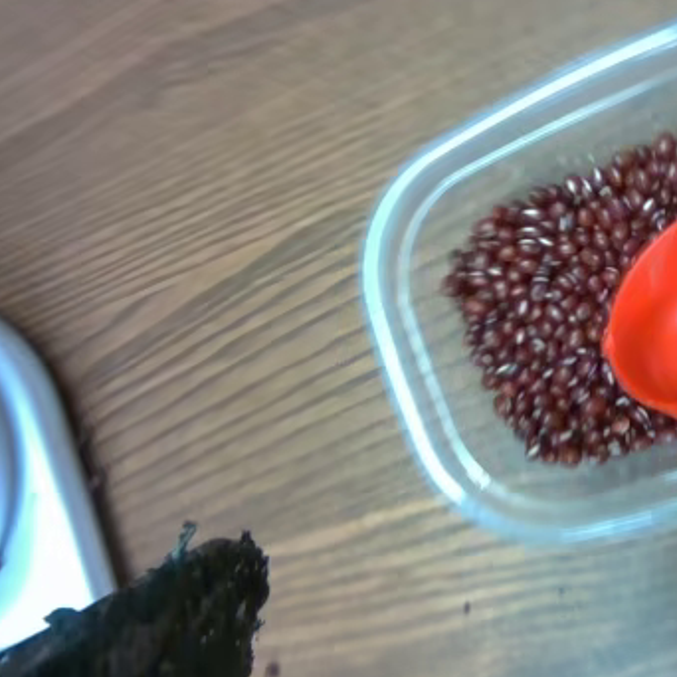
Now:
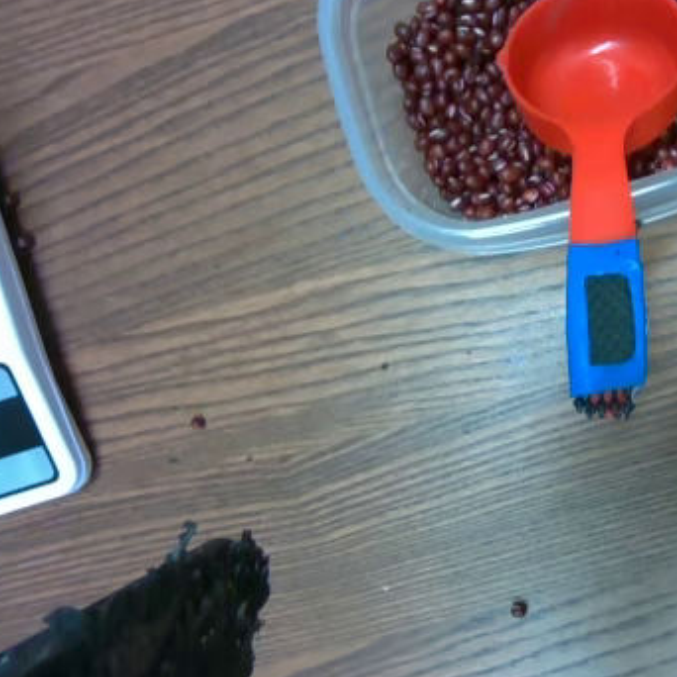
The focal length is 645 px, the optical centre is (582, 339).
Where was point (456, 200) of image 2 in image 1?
[534, 448]
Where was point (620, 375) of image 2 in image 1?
out of view
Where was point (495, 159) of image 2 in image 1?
[575, 386]
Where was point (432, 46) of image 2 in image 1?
[494, 268]
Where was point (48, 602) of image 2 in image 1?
out of view
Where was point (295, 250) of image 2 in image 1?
[363, 478]
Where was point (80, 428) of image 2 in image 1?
hidden
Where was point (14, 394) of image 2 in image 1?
hidden
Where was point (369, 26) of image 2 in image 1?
[421, 271]
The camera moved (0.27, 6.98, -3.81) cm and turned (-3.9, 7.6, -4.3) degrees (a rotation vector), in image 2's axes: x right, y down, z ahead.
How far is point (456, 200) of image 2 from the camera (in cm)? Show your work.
Same point in image 1: (534, 448)
Lens distortion: small
Corrected for the turn = (534, 448) rotated by (3.9, -7.6, 4.3) degrees = (441, 398)
Shift in y = 398 − 200 = 198 px
Pixels from centre = 398 − 339 = 59 px
Depth = (focal length × move down − pixels from centre × move ahead) / shift = (645 × 6.98 − 59 × (-3.81)) / 198 = (4502.1 − (-224.79)) / 198 = 4726.89 / 198 = 23.9 cm
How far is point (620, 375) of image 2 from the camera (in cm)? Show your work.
Same point in image 1: out of view, so can't triangulate
Estimated depth ≈ 18.2 cm
